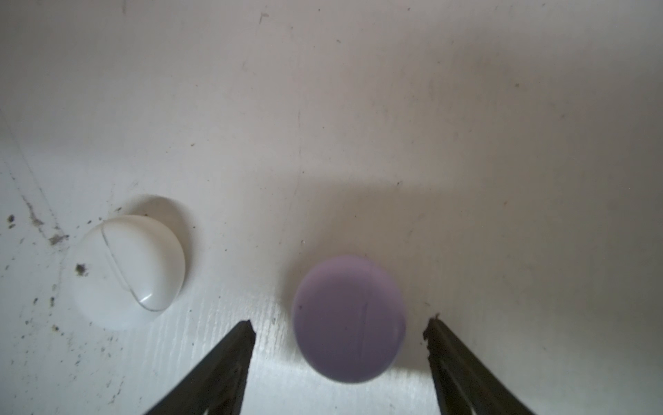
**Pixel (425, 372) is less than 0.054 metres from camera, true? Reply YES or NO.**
NO

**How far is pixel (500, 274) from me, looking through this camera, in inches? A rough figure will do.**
It's roughly 4 inches from the lens.

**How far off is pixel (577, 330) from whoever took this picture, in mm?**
About 104 millimetres.

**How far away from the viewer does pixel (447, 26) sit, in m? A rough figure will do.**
Depth: 0.11 metres.

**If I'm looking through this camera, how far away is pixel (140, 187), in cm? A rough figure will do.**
About 12 centimetres.

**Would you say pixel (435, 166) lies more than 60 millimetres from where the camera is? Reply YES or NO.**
YES

